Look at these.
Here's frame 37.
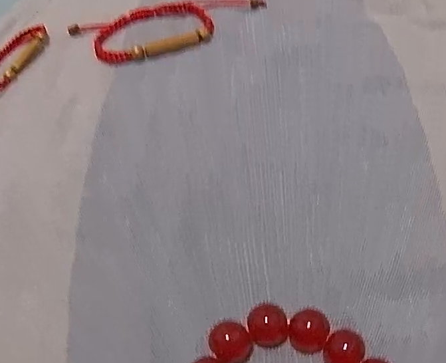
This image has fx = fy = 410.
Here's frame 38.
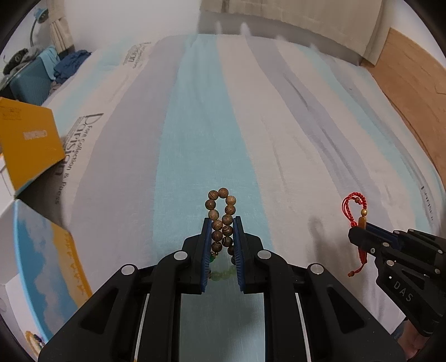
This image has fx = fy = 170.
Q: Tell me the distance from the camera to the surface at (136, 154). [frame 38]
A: 26.1 cm
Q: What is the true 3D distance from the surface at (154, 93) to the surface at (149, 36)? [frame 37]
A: 5.5 cm
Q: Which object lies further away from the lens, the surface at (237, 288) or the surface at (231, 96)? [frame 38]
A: the surface at (231, 96)
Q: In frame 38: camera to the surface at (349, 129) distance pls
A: 36.6 cm
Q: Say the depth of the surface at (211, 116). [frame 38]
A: 32.5 cm
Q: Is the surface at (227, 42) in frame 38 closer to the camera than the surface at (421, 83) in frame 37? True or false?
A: false
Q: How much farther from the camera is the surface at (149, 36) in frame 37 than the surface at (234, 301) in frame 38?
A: 6.9 cm
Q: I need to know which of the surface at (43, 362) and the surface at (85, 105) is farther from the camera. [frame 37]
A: the surface at (85, 105)
